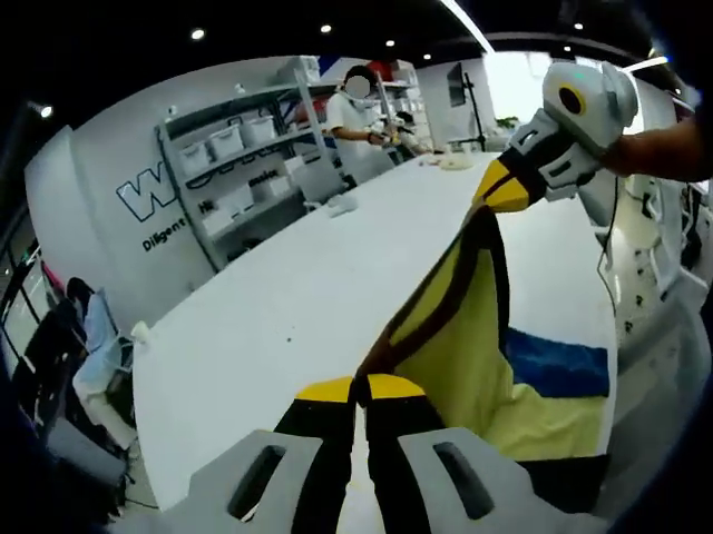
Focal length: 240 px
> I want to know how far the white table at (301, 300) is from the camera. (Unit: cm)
~55 cm
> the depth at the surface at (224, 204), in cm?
~191 cm
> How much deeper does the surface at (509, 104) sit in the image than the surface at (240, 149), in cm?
~177 cm
